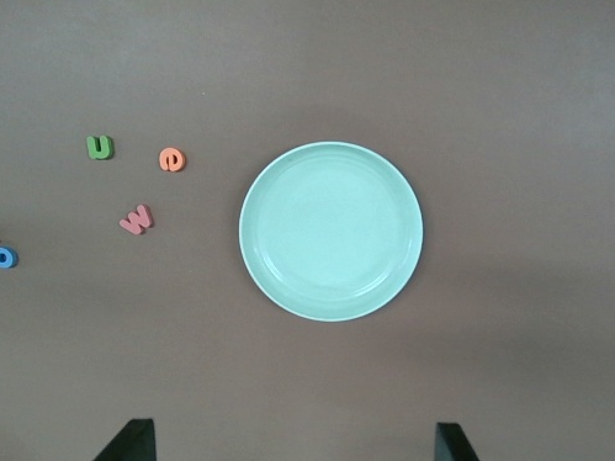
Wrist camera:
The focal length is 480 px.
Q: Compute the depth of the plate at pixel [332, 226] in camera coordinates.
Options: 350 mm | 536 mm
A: 536 mm
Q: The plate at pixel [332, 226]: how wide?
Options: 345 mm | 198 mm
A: 198 mm
